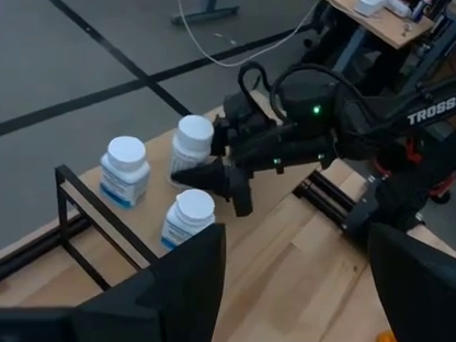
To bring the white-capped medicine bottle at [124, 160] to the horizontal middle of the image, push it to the right.
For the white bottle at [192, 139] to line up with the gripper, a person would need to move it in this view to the right.
